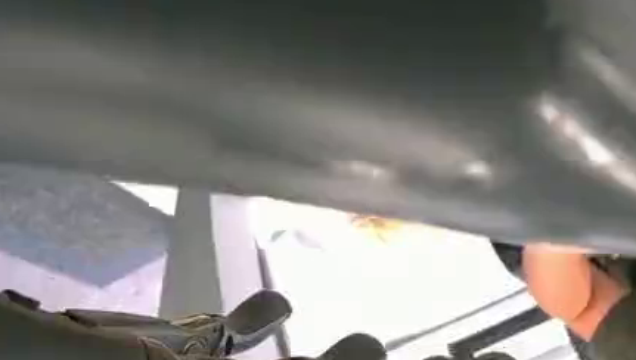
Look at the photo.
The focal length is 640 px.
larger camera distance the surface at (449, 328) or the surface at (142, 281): the surface at (449, 328)
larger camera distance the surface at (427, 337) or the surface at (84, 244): the surface at (427, 337)
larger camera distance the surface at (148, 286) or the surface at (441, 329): the surface at (441, 329)
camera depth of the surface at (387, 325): 2.97 metres
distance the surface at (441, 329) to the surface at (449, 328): 0.04 metres
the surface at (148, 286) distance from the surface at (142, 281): 0.03 metres
